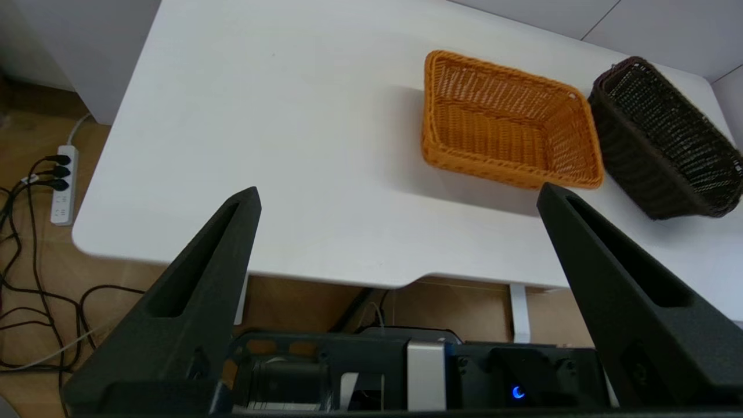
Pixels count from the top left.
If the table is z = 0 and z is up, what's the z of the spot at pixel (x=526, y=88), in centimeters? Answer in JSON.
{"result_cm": 7.5}

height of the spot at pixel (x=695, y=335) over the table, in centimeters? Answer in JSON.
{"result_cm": 41.8}

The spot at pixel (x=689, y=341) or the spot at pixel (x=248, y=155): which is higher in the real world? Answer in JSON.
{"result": "spot at pixel (x=689, y=341)"}

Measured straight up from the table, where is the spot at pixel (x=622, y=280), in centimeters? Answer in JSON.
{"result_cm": 40.7}

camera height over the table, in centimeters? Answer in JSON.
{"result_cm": 47.1}

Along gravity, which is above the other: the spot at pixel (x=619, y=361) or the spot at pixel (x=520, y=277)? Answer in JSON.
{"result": "spot at pixel (x=619, y=361)"}

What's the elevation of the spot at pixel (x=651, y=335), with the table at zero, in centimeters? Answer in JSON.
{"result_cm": 41.2}

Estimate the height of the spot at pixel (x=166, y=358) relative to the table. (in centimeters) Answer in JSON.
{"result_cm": 39.3}

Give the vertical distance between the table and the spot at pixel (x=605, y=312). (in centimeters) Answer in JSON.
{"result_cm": 39.8}

